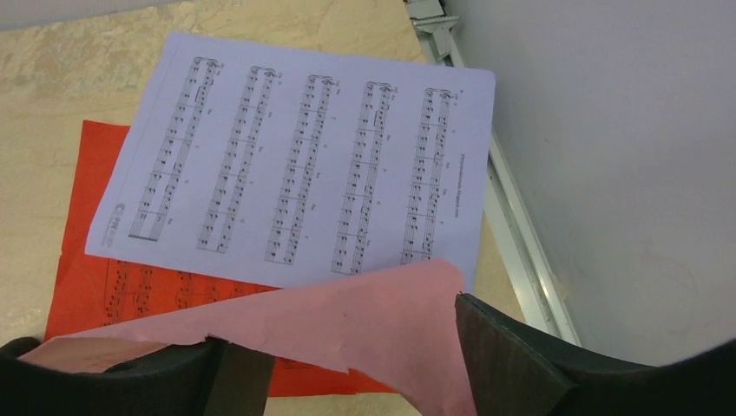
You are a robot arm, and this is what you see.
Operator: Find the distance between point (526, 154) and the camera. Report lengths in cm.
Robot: That's 34.7 cm.
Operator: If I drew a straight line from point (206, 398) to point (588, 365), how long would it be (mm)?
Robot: Around 75 mm.
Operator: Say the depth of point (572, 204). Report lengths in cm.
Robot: 30.5 cm from the camera.
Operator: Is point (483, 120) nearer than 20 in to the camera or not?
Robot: yes
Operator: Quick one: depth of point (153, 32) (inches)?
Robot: The camera is 13.3 in from point (153, 32).
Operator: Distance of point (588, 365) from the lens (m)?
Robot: Close to 0.070 m.
